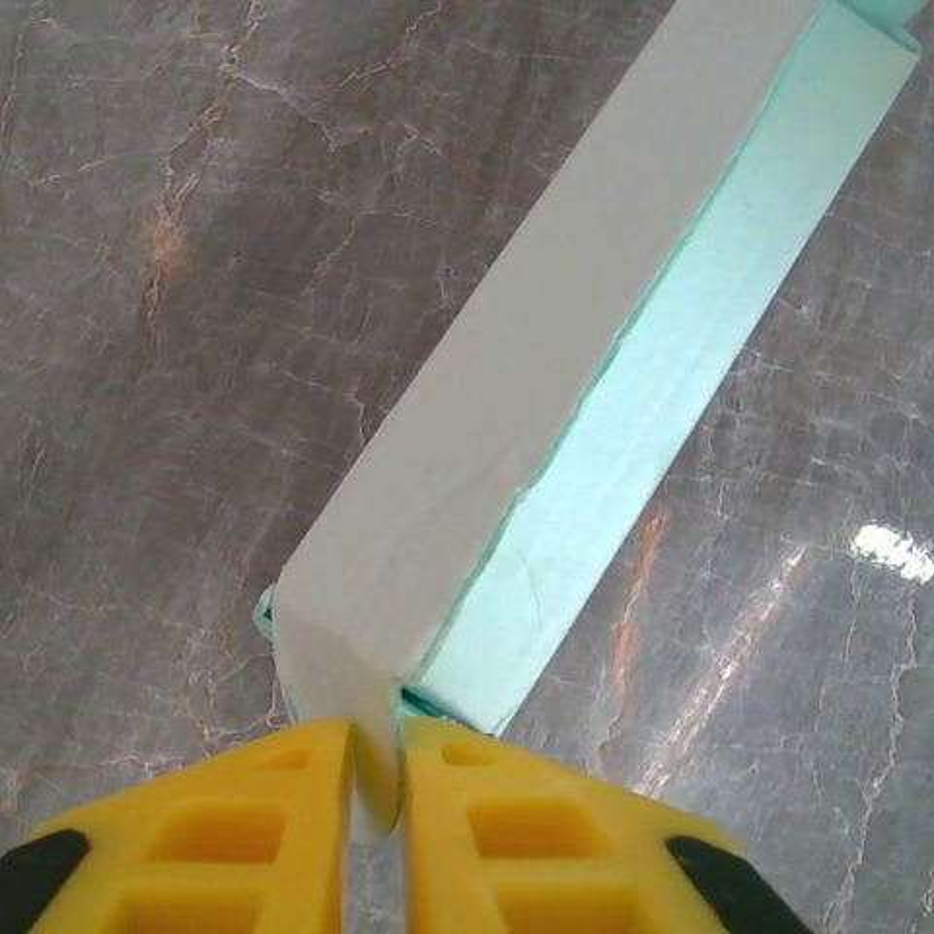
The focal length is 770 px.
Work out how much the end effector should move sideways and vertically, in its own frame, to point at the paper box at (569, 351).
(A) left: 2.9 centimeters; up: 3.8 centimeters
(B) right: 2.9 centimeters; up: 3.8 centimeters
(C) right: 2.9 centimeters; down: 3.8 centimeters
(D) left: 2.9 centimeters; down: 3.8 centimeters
(B)
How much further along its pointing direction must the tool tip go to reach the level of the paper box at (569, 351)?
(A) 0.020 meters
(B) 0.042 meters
(B)
